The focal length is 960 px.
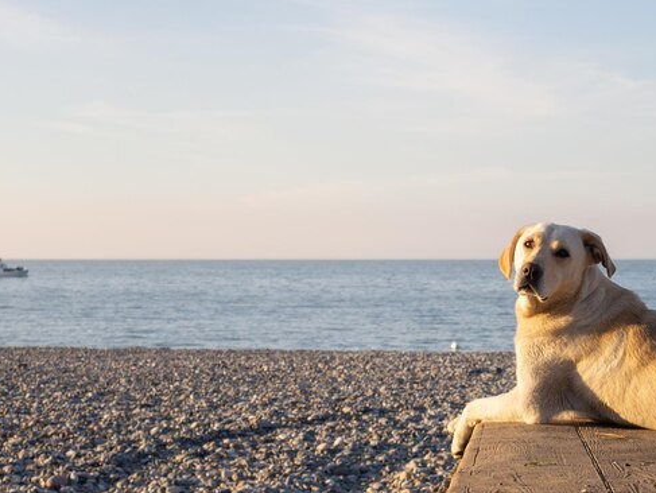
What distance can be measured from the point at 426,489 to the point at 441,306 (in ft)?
168

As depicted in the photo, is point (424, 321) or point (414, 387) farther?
point (424, 321)

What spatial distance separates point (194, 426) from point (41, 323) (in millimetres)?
37184

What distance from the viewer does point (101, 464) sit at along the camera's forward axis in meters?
9.71

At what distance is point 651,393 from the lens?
5.27 metres

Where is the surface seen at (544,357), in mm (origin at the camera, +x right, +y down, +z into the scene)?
(1280, 656, 5624)

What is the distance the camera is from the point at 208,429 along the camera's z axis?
38.8 feet

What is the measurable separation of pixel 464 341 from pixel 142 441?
26343 millimetres

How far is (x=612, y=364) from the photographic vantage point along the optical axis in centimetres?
542

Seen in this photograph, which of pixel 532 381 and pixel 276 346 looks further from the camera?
pixel 276 346

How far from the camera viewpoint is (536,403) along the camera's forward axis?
565cm

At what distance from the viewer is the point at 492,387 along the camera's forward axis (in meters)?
16.7

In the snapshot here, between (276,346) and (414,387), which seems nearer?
(414,387)

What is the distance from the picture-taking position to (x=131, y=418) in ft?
42.5

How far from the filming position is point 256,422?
40.3 ft

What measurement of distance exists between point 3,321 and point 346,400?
125 feet

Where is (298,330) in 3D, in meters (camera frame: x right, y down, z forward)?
(-1.31, 3.72, 42.37)

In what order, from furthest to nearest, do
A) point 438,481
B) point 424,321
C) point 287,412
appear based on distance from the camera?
point 424,321
point 287,412
point 438,481

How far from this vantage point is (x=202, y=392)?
52.6 feet

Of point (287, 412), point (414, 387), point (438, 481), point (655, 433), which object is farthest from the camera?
point (414, 387)

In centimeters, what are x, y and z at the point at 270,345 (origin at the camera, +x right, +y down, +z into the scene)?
(-215, 368, 3567)

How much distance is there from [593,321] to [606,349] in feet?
0.65

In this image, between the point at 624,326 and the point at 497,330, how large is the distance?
3646 cm
